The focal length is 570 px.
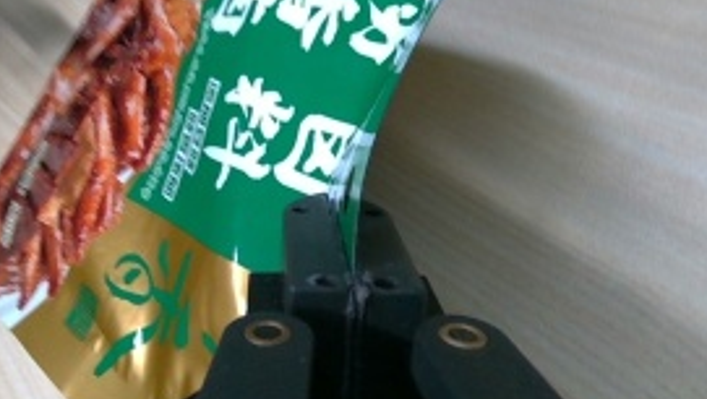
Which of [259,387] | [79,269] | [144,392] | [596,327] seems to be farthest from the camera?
[79,269]

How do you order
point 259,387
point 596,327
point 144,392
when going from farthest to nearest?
point 144,392 > point 596,327 > point 259,387

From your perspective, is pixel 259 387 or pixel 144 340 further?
pixel 144 340

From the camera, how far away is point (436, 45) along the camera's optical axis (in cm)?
16.9

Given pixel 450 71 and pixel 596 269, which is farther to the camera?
pixel 450 71

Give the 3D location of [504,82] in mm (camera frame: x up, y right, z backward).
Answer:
(31, 39, -157)

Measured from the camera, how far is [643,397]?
0.124m

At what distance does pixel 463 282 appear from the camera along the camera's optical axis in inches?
5.66

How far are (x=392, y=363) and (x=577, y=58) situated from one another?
0.106m

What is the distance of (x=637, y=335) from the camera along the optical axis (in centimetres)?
12.8

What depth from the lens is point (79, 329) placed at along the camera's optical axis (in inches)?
6.76

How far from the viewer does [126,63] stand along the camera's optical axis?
0.643 ft

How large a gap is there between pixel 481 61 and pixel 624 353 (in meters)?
0.081

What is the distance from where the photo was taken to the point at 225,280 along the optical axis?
14.5 centimetres

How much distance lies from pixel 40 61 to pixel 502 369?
0.249 metres

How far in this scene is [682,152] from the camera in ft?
0.451

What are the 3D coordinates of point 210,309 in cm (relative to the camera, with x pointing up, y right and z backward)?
(-3.0, -3.9, -15.0)

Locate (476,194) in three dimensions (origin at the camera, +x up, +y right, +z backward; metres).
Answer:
(0.001, 0.030, -0.150)

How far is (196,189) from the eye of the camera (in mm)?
163

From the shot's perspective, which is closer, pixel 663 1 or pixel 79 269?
pixel 663 1

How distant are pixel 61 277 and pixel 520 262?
0.143 m

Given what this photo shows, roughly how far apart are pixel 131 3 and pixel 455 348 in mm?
190

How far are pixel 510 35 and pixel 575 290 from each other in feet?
0.233
